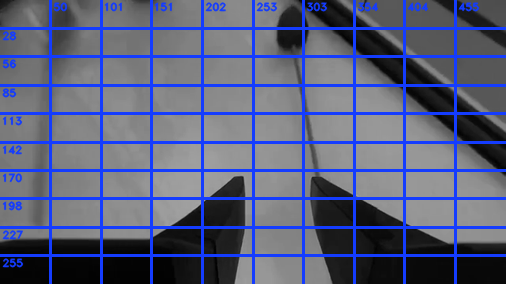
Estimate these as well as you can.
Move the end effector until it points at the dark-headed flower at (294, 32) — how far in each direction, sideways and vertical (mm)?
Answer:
29 millimeters right and 69 millimeters up.
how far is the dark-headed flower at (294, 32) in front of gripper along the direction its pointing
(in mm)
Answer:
184 millimeters.
